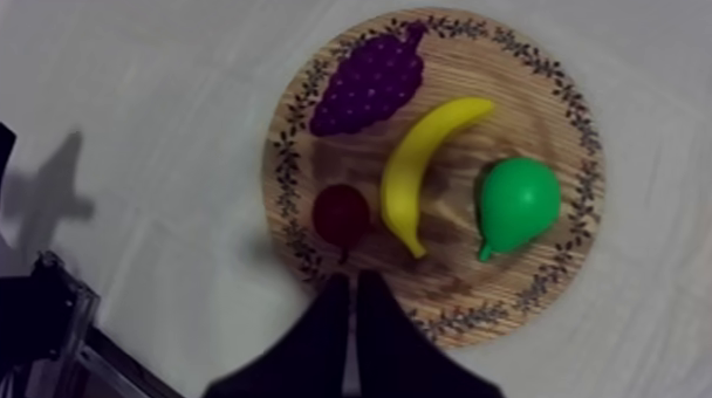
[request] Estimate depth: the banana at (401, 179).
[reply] ~36.3 cm
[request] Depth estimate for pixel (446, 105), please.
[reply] ~36.5 cm
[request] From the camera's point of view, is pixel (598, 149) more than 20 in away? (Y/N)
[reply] N
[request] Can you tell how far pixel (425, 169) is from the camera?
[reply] ~39.4 cm
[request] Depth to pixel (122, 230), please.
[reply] ~42.7 cm
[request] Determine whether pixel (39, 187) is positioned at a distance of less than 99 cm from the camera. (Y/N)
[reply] Y
